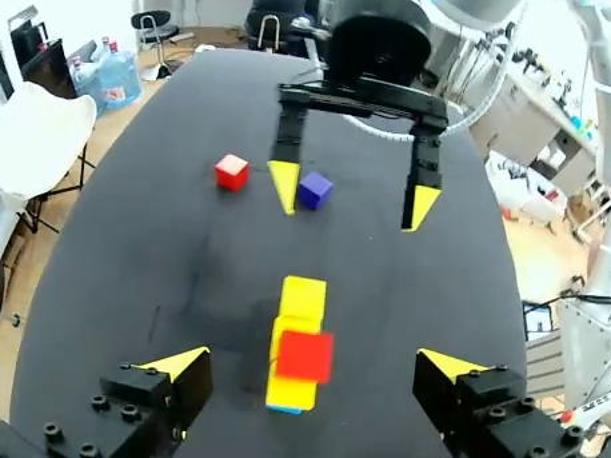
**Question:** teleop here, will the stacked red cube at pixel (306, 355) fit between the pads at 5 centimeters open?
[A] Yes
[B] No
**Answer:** A

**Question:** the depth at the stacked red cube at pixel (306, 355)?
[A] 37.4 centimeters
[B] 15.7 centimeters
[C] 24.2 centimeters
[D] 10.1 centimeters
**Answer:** B

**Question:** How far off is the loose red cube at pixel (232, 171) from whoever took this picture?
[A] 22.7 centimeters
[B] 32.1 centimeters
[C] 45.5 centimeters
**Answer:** B

